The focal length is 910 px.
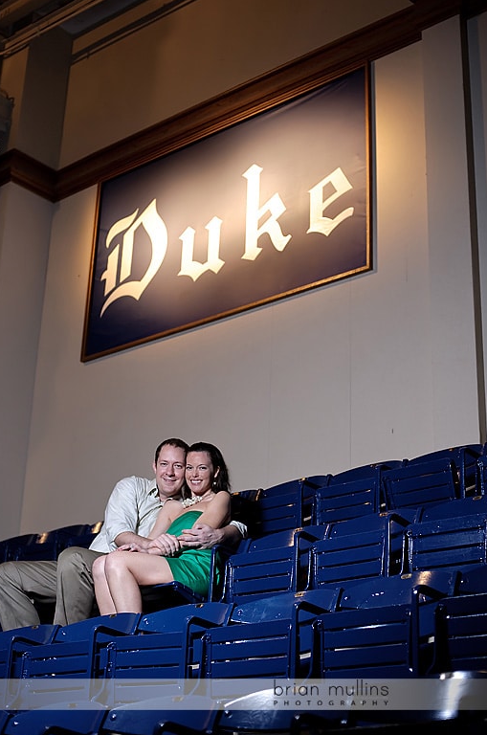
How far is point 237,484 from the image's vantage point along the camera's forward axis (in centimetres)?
635

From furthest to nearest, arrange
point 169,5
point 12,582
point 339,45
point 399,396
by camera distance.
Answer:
point 169,5, point 339,45, point 399,396, point 12,582

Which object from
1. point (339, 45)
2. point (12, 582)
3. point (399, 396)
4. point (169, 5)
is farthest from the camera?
point (169, 5)

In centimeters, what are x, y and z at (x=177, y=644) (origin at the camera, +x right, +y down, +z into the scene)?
(-23, 96, 318)

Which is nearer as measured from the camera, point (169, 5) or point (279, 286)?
point (279, 286)

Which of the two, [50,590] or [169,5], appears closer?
[50,590]

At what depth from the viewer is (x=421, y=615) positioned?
8.95 ft

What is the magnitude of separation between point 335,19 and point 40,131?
3104 millimetres

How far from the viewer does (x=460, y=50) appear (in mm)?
6075

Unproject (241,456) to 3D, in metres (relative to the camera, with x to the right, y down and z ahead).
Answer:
(-0.01, 0.62, 6.40)

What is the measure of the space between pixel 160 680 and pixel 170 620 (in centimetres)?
35

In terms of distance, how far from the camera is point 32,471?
25.3 ft

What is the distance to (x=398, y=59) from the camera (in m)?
6.47

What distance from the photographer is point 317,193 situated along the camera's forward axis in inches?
257

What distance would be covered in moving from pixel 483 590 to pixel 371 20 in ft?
16.6

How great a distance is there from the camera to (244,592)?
12.8ft

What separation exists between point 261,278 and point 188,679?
4.07 metres

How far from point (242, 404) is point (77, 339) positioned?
6.54 ft

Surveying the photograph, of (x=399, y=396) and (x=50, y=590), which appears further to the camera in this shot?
(x=399, y=396)

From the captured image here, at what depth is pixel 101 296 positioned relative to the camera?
305 inches

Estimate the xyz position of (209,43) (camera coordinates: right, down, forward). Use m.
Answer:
(-0.30, -2.78, 7.84)

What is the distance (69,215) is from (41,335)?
1.15 m

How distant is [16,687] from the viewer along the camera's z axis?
3540 mm
